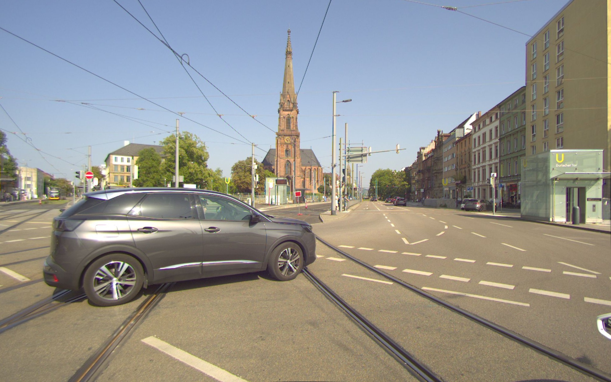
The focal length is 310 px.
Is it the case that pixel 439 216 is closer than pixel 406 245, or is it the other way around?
pixel 406 245

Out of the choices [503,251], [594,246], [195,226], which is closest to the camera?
[195,226]

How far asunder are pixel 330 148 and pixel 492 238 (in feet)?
52.3

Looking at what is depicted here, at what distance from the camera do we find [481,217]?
55.2 feet

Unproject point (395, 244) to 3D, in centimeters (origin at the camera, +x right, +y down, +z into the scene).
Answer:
(231, 130, 825)

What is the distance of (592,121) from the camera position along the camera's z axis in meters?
31.2

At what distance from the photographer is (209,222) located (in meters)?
4.88

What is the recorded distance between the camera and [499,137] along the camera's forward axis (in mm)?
53345

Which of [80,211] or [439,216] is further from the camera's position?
[439,216]

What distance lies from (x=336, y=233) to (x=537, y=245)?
544 cm

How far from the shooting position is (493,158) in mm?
55604

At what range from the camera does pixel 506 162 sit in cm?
5117

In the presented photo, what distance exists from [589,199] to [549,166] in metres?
2.92

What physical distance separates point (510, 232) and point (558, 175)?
485 inches

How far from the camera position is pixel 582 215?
18.8m

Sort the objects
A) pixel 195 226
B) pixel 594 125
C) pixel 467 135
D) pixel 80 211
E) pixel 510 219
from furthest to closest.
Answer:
pixel 467 135 > pixel 594 125 > pixel 510 219 > pixel 195 226 > pixel 80 211

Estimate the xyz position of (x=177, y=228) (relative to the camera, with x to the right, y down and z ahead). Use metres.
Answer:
(-1.94, 0.49, 4.65)

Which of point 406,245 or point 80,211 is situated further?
point 406,245

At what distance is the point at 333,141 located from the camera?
2404 centimetres

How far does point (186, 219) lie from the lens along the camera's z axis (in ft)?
15.4

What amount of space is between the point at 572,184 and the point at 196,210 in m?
23.3

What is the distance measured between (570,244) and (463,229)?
3.46m

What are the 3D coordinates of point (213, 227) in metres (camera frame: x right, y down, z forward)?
(-1.45, 0.51, 4.81)
